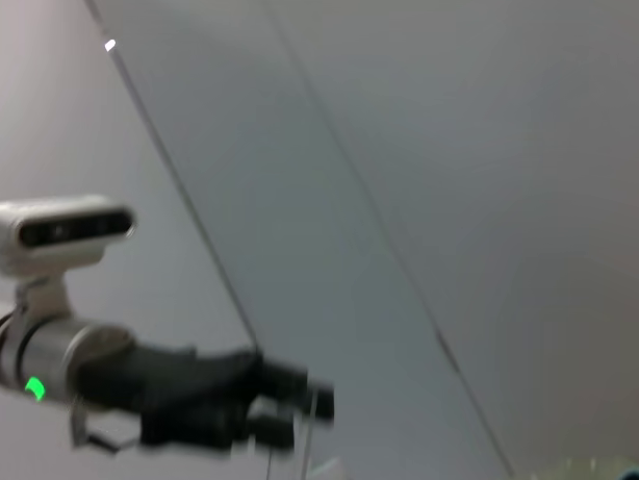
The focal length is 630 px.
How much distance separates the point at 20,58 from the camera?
0.999 metres

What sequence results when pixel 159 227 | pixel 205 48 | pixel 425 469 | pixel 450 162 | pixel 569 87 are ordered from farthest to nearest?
pixel 159 227
pixel 205 48
pixel 425 469
pixel 450 162
pixel 569 87

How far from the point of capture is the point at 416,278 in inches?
27.16

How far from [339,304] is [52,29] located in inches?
26.14

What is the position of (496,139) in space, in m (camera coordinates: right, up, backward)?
(0.156, 0.089, -0.553)

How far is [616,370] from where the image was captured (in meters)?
0.531

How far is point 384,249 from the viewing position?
28.27 inches

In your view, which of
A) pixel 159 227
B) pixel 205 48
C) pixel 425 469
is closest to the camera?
pixel 425 469

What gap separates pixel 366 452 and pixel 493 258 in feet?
1.337

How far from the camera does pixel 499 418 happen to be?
65.6cm

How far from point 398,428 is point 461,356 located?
182mm

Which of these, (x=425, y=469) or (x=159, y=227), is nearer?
(x=425, y=469)

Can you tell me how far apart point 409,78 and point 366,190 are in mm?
144

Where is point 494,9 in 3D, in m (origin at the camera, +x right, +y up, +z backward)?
(0.143, 0.188, -0.518)

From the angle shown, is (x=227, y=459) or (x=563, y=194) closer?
(x=563, y=194)

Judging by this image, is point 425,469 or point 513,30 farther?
point 425,469

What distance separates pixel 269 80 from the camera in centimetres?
79.2

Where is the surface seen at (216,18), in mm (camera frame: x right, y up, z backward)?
(-135, 293, -841)

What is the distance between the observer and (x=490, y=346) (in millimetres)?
635

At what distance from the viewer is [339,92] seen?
69.5cm

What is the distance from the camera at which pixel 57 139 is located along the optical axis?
0.981 metres

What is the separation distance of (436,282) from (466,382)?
0.374 ft

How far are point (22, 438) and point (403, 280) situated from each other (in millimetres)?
531
